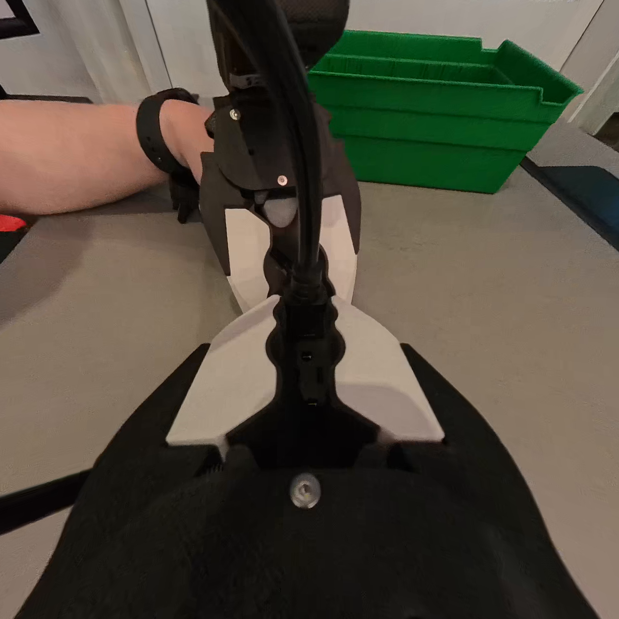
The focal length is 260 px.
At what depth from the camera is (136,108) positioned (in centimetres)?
21.7

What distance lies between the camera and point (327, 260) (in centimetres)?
17.4

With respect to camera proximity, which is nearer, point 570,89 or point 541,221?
point 570,89

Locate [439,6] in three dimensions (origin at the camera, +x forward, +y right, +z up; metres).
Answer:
(1.934, 0.966, 2.258)

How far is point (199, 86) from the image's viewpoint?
7.058ft

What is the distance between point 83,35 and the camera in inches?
65.39

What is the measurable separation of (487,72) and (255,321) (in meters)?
0.504

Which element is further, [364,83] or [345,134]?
[345,134]

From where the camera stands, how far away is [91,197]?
0.253 metres

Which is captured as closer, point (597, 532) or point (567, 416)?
point (597, 532)

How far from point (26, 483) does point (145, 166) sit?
24.3 cm

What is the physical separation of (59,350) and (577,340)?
0.380 m

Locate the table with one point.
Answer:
(469, 335)

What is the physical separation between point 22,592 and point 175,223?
10.29 inches

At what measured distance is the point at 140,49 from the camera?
68.52 inches

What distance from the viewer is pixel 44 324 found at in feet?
0.630

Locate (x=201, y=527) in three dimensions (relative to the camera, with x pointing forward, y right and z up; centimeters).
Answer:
(4.5, -1.9, -3.8)

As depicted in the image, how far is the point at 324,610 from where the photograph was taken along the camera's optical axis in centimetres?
3.7
